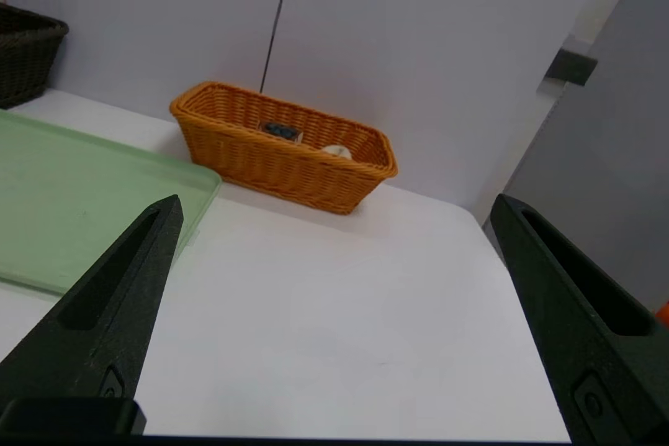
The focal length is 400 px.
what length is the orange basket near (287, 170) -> The maximum extent of the orange basket near (287, 170) is roughly 25.3 cm.
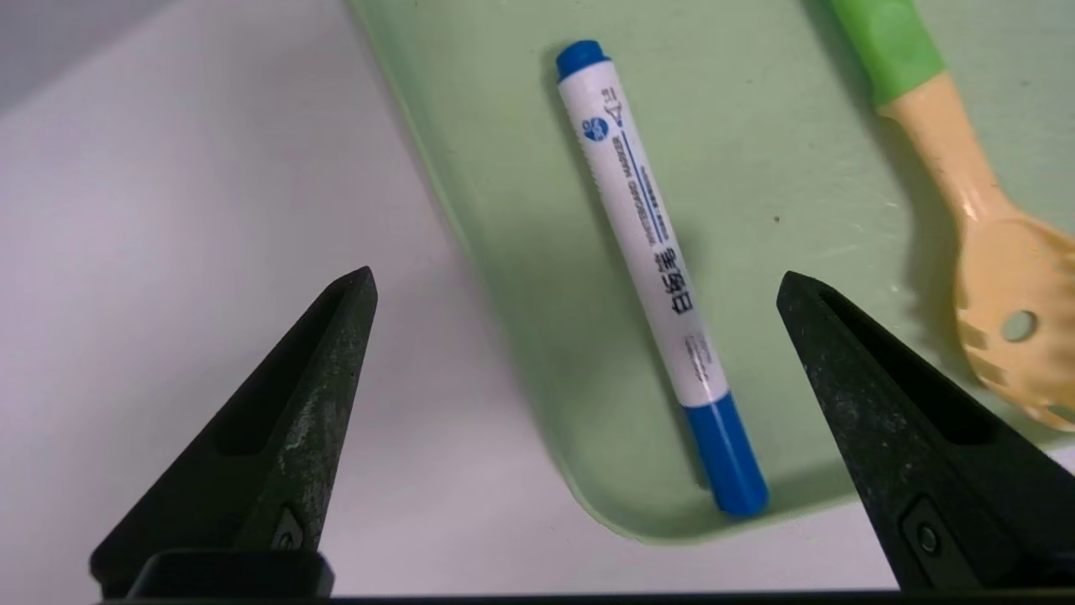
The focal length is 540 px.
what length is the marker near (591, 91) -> The maximum extent of the marker near (591, 91) is roughly 14.6 cm.
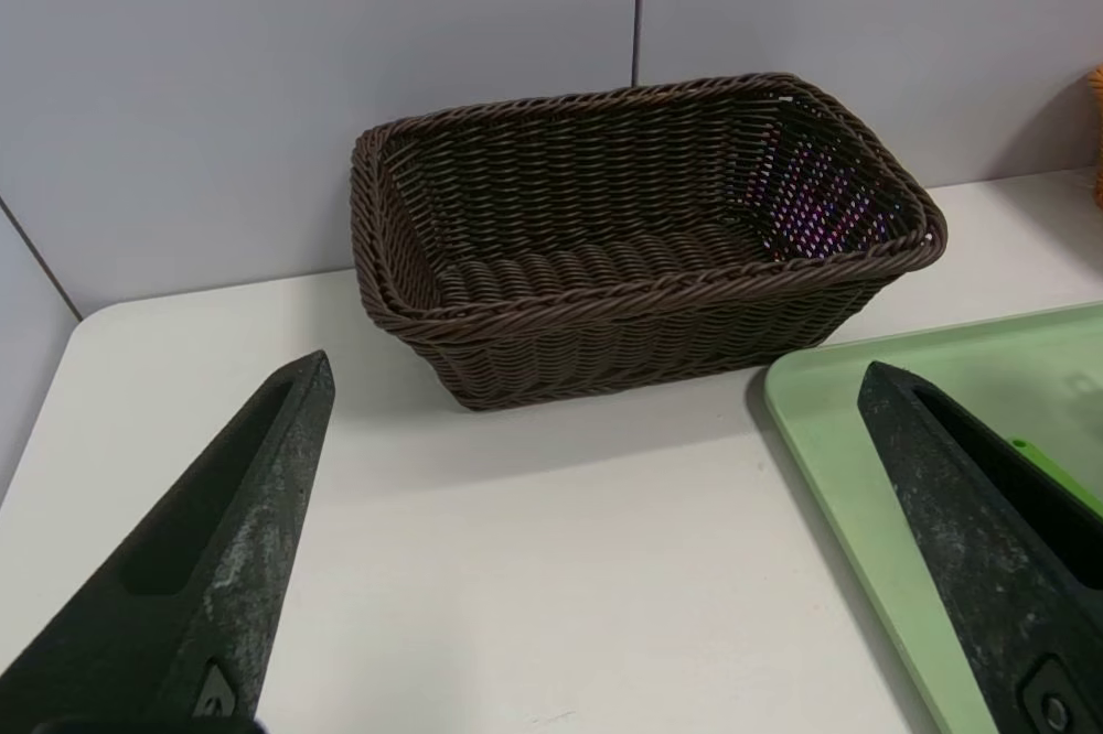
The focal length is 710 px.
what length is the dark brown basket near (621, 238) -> The maximum extent of the dark brown basket near (621, 238) is roughly 29.8 cm.
